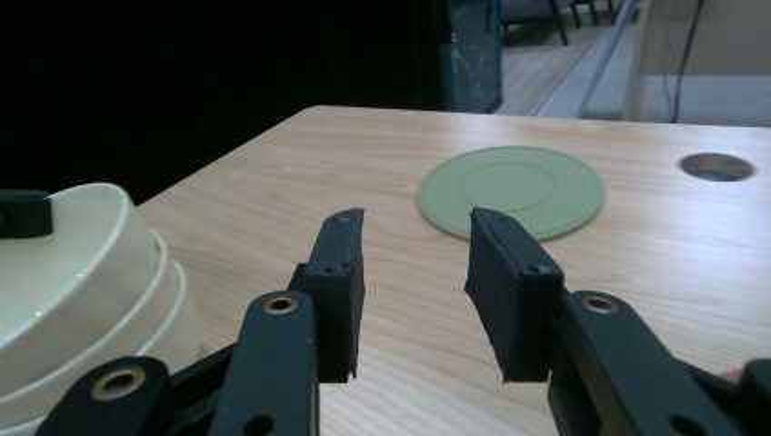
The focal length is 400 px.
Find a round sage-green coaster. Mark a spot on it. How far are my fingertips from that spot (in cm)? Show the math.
Where the fingertips would meet: at (415, 248), depth ≈ 11.2 cm
Round sage-green coaster: at (528, 182), depth ≈ 35.2 cm
Ahead = object depth − fingertip depth = 35.2 − 11.2 = 24.0 cm
Right of the fingertips ≈ 12.0 cm
Down from the fingertips ≈ -4.1 cm
Total distance = √(ahead² + right² + down²) = √(24.0² + 12.0² + (-4.1)²) = 27.1 cm
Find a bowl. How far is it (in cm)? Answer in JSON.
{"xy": [62, 304], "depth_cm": 15.6}
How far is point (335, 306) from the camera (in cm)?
7.6
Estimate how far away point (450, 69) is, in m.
1.50
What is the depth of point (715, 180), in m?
0.31
